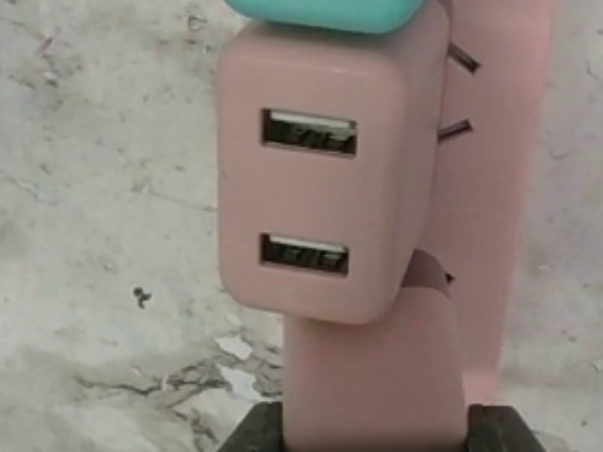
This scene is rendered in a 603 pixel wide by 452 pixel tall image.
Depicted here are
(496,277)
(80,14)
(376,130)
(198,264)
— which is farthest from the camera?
(198,264)

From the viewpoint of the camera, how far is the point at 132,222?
22.6 cm

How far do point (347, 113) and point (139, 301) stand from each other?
0.127 metres

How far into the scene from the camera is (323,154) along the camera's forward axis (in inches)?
4.91

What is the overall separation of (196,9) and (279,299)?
0.084m

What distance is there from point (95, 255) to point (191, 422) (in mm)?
51

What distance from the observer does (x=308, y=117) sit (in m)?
0.123

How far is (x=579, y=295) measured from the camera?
0.205 m

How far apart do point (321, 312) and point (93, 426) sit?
14.2 cm

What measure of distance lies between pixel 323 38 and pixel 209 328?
0.125m

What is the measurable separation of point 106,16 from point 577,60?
0.314 feet

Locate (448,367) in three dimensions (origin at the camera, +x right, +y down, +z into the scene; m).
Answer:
(0.021, 0.020, 0.130)

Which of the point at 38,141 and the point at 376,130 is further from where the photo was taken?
the point at 38,141

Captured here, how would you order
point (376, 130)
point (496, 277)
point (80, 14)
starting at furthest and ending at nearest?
1. point (80, 14)
2. point (496, 277)
3. point (376, 130)

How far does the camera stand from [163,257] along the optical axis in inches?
8.97

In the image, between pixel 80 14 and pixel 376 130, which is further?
pixel 80 14

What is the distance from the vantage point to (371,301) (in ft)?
0.435

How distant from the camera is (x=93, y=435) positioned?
0.852 feet

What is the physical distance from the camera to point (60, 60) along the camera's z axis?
0.211 meters

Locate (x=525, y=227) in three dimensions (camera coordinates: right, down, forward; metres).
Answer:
(0.048, 0.000, 0.201)

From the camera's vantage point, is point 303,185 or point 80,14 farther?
point 80,14

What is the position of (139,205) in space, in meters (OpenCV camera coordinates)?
(-0.036, -0.004, 0.223)

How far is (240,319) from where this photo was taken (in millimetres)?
230
